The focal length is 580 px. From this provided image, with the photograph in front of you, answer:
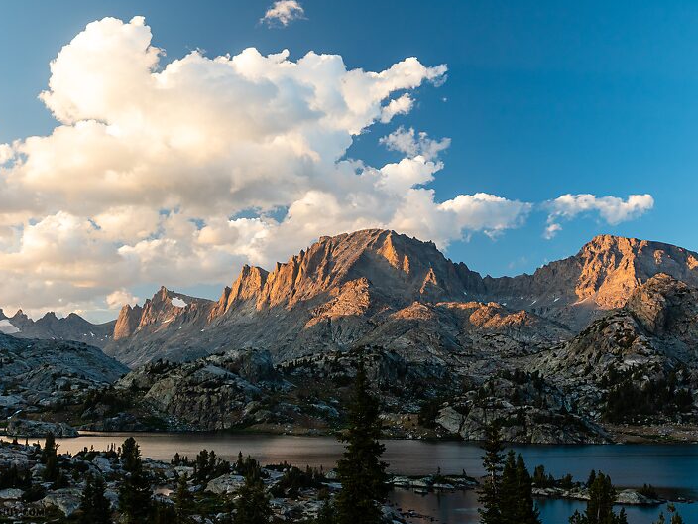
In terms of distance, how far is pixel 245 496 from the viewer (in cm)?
6481

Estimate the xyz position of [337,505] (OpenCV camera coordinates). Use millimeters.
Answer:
(-976, 21138, 49838)

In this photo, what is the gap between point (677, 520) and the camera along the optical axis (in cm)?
7110

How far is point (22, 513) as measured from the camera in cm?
7928

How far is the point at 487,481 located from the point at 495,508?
2.98 m

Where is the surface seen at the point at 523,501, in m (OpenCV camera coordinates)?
(18.93, 26.20, 62.78)

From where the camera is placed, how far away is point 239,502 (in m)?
64.6

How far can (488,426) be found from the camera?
240 feet

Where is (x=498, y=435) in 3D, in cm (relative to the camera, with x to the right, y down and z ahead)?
(1782, 2099, 6934)

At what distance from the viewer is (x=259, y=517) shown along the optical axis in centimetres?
6405

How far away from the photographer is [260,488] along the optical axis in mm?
66752

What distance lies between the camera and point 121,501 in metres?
77.7

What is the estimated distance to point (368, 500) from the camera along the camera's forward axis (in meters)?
48.5

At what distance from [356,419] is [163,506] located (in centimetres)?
3070
